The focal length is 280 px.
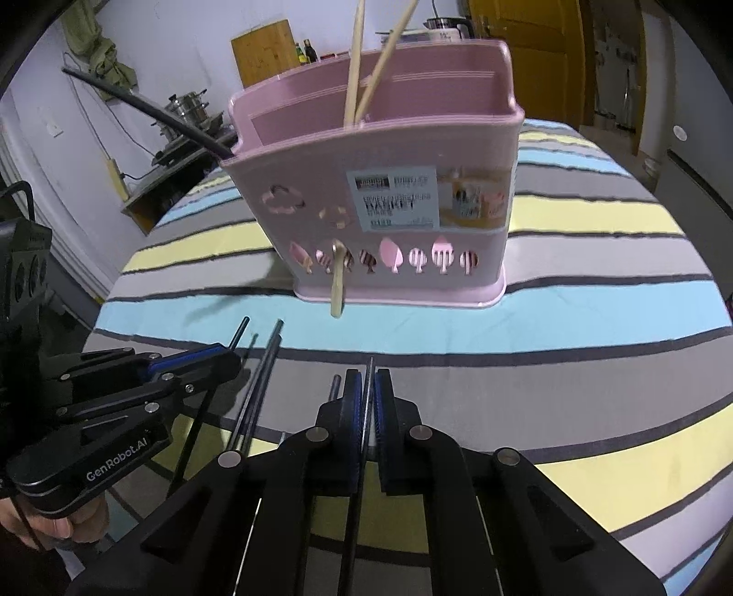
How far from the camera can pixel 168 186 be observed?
1.061m

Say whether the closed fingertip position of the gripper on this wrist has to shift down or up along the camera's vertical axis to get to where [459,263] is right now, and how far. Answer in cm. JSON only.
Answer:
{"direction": "up", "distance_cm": 6.0}

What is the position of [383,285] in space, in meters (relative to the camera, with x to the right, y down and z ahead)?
(0.011, -0.013, 0.170)

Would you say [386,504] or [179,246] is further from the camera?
[179,246]

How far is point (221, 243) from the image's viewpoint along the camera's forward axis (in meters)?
0.272

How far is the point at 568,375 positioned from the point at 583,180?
21.6 centimetres

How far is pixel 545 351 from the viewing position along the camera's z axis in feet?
0.423

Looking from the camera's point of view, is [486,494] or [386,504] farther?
[386,504]

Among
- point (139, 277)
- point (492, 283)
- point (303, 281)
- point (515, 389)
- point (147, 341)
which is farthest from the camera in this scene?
point (139, 277)

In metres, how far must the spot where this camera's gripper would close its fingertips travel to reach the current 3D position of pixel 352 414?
0.039

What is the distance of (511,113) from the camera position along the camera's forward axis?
0.084m

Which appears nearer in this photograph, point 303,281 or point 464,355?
point 464,355

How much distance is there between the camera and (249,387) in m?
0.161

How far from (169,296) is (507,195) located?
0.303 m

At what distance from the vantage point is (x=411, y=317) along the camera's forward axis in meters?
0.165

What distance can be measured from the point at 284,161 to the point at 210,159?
4.208 ft

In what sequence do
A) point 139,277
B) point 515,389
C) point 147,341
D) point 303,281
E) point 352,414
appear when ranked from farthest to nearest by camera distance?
point 139,277 → point 147,341 → point 303,281 → point 515,389 → point 352,414

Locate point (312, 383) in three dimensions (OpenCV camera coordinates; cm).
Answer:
(-3.0, 4.3, 15.5)

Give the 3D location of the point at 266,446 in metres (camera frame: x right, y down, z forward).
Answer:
(-0.055, 0.077, 0.137)

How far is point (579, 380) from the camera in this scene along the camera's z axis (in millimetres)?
113

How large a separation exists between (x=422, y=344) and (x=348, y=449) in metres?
0.088

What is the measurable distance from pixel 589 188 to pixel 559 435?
236mm

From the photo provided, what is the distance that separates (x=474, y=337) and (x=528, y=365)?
0.035 m

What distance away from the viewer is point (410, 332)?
0.522ft

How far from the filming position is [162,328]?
0.219m

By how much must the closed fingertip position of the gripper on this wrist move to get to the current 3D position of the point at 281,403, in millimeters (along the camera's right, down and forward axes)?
(-49, 18, 22)

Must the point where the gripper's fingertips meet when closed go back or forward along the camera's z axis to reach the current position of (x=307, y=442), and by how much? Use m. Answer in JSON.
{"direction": "back", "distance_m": 0.054}
